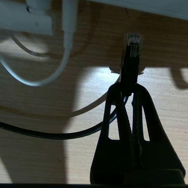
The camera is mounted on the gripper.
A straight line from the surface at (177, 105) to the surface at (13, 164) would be 0.208 metres long.
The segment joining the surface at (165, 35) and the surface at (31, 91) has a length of 0.119 metres.
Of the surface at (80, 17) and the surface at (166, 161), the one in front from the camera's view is the surface at (166, 161).
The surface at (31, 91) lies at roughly 0.156 metres from the camera.
